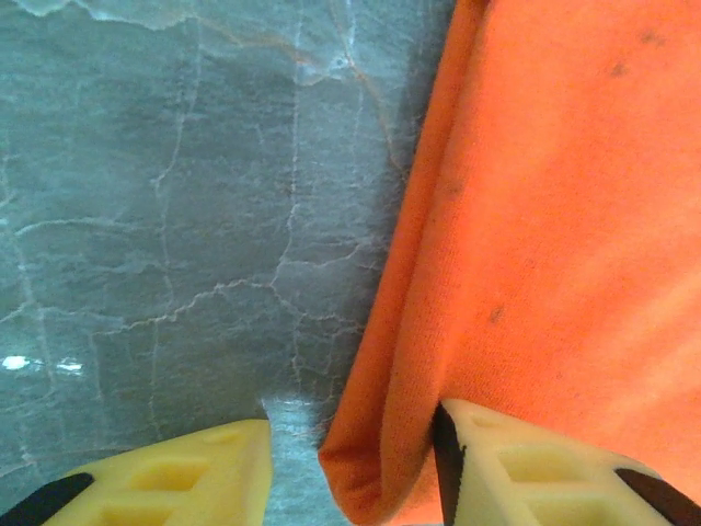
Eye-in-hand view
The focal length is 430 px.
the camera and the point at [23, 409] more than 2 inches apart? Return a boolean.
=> true
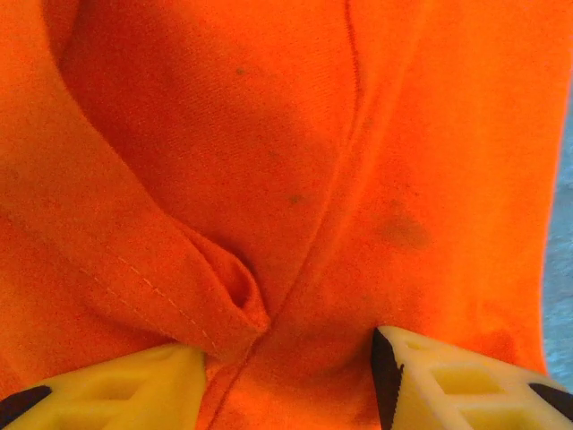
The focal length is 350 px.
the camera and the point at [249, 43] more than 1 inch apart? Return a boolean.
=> true
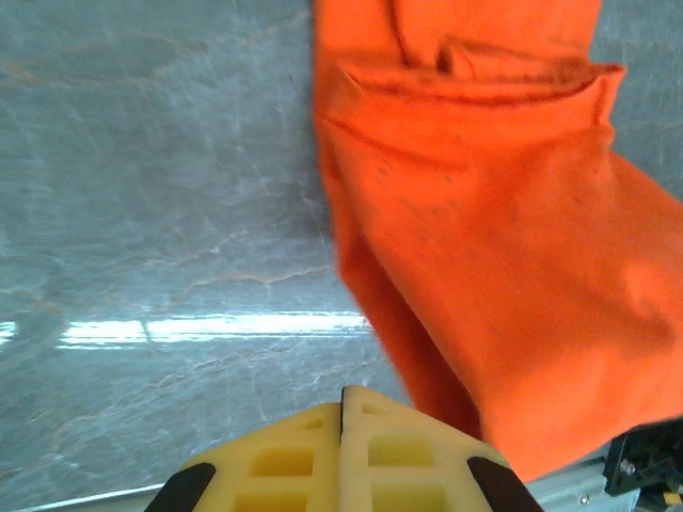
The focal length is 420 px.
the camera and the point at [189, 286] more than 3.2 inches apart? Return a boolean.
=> true
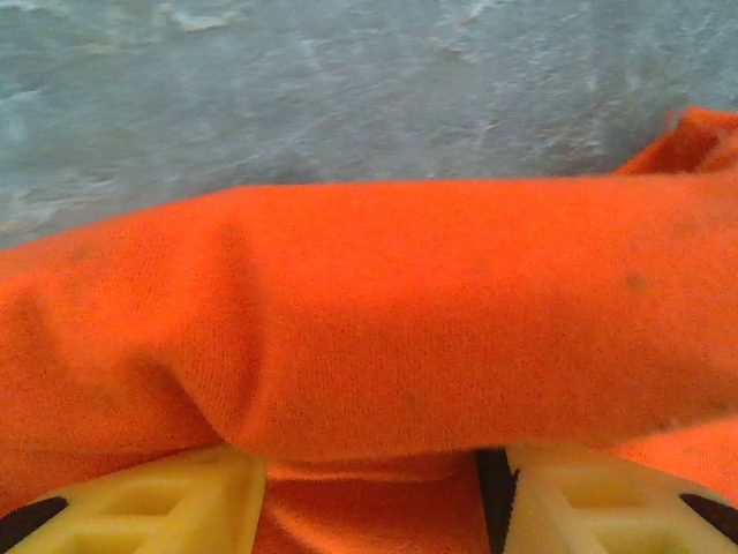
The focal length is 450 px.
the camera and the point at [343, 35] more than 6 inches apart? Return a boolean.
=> false
